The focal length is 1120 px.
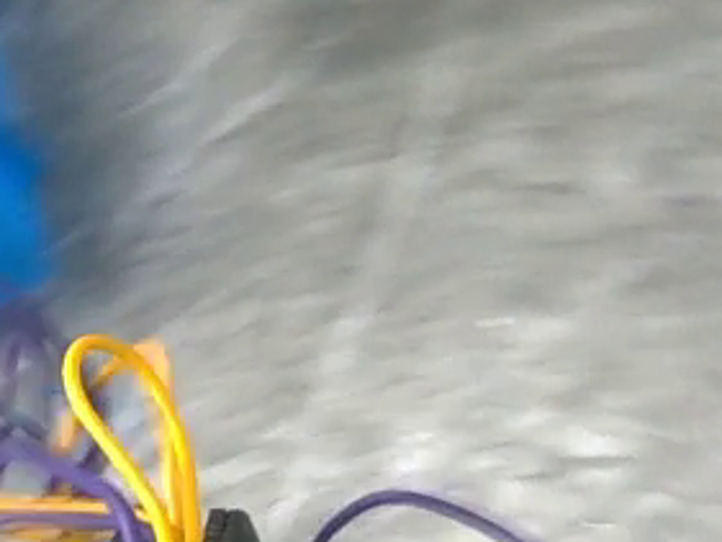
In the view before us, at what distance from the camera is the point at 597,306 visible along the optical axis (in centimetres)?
36.4

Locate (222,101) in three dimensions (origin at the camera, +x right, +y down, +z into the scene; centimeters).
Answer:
(-5.6, -6.6, 44.7)

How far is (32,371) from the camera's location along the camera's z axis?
1.447 ft

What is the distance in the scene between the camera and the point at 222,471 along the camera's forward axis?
0.395 metres

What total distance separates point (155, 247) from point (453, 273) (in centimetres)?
12.4

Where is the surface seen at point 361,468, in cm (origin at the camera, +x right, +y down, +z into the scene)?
(-0.1, 6.7, 37.5)

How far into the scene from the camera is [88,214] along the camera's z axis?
0.455m

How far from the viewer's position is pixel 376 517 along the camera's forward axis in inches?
14.48

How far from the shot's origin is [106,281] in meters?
0.441

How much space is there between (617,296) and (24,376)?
0.234m

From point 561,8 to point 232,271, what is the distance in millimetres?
147

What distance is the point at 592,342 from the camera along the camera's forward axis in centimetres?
36.0

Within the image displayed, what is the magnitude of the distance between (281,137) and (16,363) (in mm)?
142

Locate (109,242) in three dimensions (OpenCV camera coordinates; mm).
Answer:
(-103, -11, 446)

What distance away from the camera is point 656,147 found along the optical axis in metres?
0.373

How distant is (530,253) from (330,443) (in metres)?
0.092

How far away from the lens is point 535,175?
1.265 ft

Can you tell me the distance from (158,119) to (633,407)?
0.223 metres
